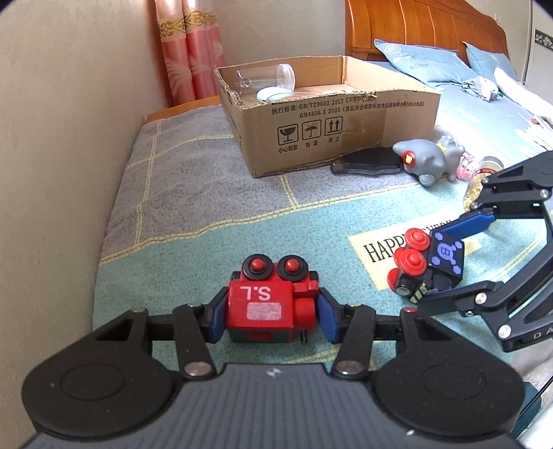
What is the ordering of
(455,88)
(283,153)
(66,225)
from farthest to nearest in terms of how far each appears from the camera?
(455,88), (283,153), (66,225)

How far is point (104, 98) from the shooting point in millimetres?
254

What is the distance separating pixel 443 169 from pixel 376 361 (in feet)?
0.614

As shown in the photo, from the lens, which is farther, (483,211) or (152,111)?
(152,111)

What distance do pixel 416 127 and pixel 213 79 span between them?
0.656m

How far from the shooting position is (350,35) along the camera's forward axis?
41.07 inches

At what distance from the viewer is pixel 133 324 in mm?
80

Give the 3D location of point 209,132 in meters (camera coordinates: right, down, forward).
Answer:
(-0.087, -0.135, 0.325)

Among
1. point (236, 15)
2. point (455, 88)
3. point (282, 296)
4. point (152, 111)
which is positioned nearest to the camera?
point (282, 296)

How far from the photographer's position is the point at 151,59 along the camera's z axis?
1.701ft

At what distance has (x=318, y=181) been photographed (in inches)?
9.90

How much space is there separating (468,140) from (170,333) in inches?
18.14

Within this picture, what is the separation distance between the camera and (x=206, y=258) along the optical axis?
196 mm

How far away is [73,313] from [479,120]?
1116 mm

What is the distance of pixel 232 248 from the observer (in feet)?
0.657

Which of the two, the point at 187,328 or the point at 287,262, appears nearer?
the point at 187,328

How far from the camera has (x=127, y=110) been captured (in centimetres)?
34.4

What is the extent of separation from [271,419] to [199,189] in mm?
237

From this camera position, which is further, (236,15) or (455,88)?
(236,15)

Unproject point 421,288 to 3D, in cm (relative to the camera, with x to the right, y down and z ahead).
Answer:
(9.3, 3.6, 14.0)

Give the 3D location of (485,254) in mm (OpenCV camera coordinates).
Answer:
(191, 20, 173)

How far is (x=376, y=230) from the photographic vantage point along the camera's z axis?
0.203 m

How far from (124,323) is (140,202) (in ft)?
0.656
